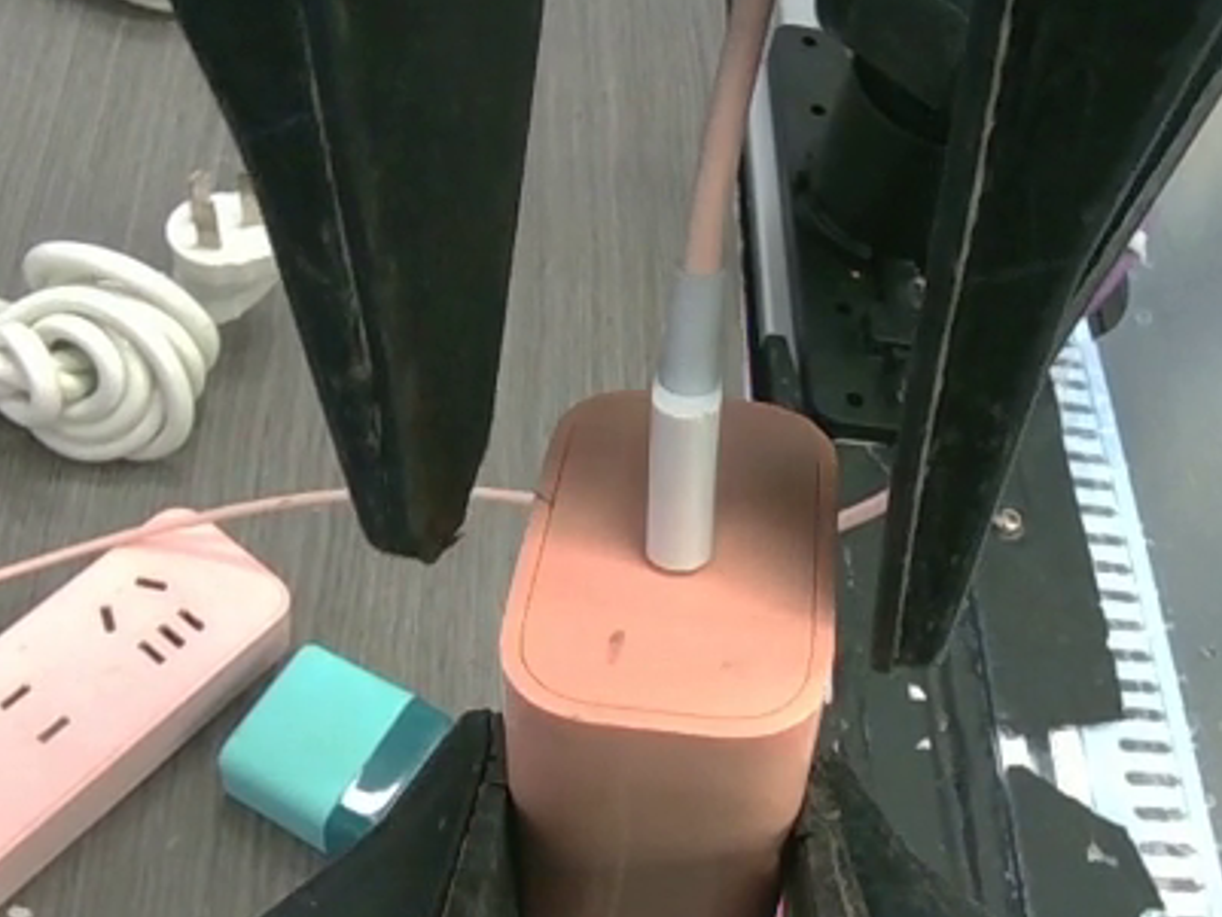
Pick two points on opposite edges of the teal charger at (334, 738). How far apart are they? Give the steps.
True size ≈ 4.4 cm
Endpoints: (275, 824), (378, 677)
Size in pixels = √((378 - 275)² + (824 - 677)²) = 179 px
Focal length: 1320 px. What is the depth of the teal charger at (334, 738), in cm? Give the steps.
Distance = focal length · true size / size in pixels = 1320 · 4.4 / 179 = 32.4 cm
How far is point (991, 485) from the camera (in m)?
0.102
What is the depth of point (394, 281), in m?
0.103
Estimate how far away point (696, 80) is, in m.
0.517
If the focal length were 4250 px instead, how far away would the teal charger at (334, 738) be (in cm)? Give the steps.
Distance = focal length · true size / size in pixels = 4250 · 4.4 / 179 = 104.5 cm
